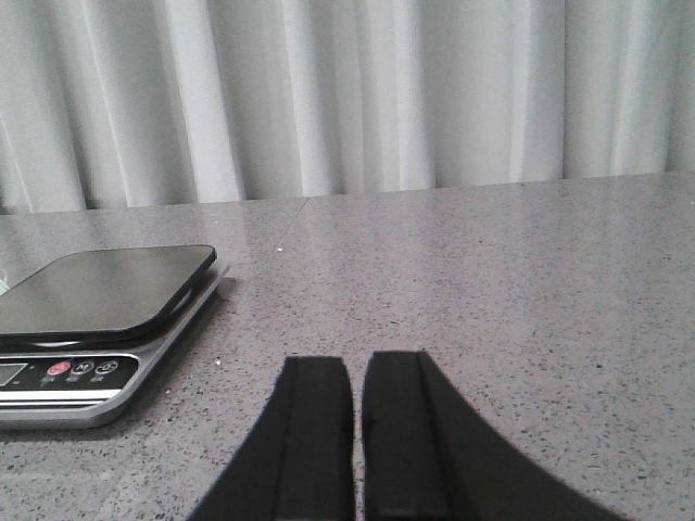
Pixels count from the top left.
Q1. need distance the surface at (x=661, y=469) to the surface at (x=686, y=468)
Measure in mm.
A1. 10 mm.

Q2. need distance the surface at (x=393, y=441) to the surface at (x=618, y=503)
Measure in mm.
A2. 182 mm.

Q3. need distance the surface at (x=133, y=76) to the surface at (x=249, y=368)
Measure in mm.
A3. 526 mm.

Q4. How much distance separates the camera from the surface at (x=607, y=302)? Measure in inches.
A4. 14.5 in.

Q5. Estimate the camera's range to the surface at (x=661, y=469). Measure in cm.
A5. 22.7 cm.

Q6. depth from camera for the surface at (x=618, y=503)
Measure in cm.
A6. 21.3 cm.

